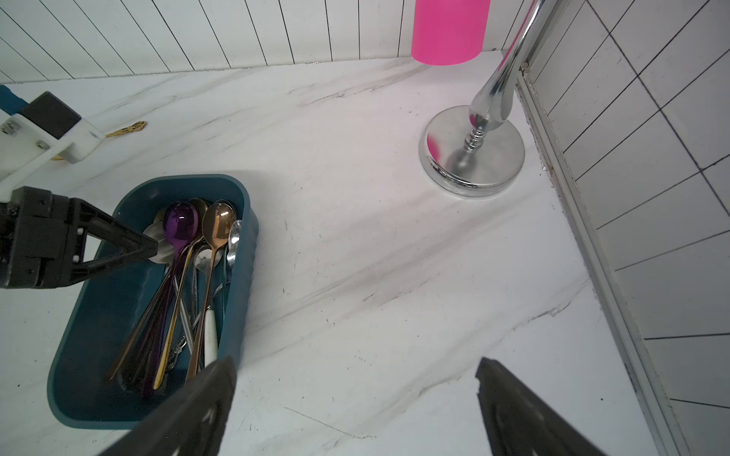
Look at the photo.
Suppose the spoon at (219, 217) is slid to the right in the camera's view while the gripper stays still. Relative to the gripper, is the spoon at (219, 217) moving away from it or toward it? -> toward it
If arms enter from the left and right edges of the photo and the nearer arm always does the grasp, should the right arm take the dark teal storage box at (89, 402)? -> no
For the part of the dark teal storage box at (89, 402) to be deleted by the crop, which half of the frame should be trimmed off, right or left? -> left
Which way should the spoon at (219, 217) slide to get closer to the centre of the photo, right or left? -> right
